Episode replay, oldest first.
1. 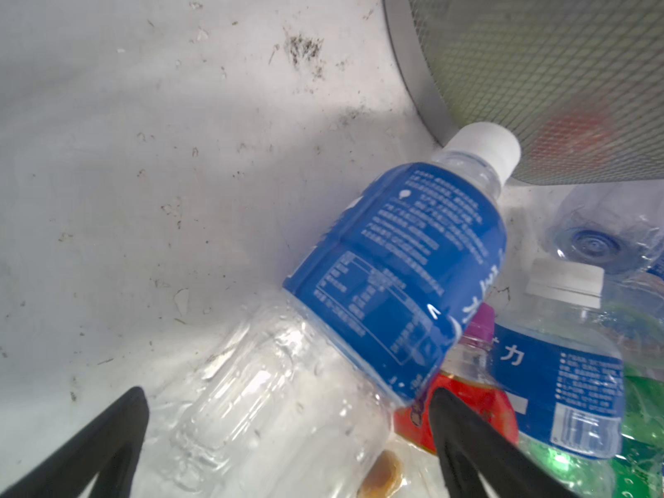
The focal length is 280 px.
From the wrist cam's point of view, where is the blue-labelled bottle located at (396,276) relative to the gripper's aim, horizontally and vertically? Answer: right by 34 mm; up by 40 mm
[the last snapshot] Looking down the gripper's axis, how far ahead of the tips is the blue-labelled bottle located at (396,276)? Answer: 12 mm
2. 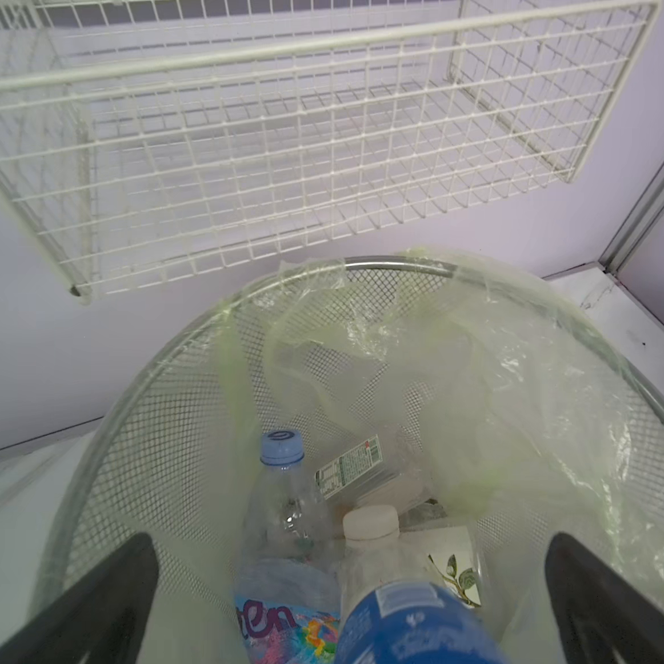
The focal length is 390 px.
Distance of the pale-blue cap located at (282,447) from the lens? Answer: 280 mm
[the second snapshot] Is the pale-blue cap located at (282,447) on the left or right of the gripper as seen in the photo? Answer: left
